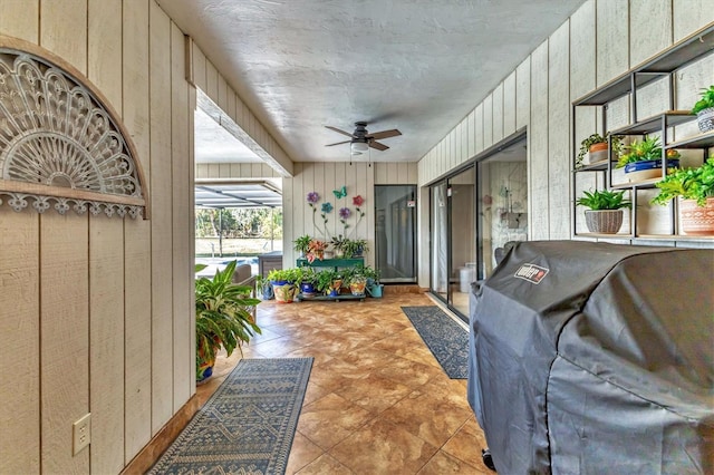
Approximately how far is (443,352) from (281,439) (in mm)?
1770

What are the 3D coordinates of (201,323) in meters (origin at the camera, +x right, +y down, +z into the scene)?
(-1.18, 0.65, 2.22)

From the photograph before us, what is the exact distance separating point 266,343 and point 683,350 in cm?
324

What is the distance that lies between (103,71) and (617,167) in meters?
2.44

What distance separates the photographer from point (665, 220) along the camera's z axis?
1304 mm

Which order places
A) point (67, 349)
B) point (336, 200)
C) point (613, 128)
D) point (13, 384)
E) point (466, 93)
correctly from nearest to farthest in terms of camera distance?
1. point (13, 384)
2. point (67, 349)
3. point (613, 128)
4. point (466, 93)
5. point (336, 200)

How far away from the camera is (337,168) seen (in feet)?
18.8

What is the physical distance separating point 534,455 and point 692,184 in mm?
1082

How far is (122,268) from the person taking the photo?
1.40m

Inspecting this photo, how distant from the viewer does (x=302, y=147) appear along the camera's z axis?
15.5 ft

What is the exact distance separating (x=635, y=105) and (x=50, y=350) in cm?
259

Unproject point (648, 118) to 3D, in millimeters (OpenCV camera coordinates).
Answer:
(1221, -497, 1225)

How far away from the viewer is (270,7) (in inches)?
66.1

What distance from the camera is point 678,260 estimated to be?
880 millimetres

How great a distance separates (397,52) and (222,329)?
8.11 feet

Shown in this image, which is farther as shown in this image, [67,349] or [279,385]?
[279,385]

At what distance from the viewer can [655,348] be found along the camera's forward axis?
730 millimetres

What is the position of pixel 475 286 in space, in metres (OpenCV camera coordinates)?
(0.62, 0.25, 1.53)

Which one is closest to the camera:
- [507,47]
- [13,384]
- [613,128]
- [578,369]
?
[578,369]

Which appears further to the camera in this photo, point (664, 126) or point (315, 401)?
point (315, 401)

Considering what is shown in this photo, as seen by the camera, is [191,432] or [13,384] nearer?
[13,384]

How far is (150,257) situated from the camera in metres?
1.60

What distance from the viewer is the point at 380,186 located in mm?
5926
